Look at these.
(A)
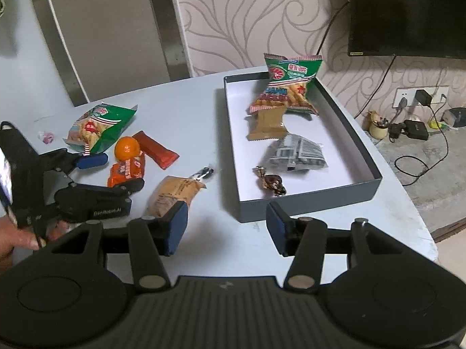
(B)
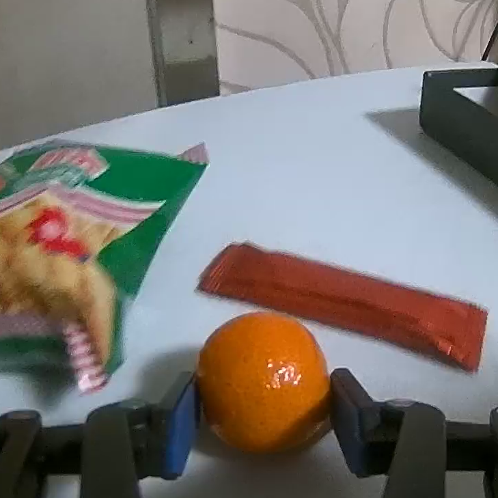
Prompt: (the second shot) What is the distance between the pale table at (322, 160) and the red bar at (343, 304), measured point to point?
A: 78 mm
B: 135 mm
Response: B: 135 mm

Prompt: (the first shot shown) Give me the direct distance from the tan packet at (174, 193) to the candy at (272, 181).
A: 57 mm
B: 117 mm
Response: B: 117 mm

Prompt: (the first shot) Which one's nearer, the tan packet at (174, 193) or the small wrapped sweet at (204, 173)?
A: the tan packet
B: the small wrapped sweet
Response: A: the tan packet

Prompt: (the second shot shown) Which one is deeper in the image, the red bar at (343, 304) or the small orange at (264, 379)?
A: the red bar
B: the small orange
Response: A: the red bar

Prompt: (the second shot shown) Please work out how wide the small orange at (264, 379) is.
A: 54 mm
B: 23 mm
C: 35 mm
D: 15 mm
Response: C: 35 mm

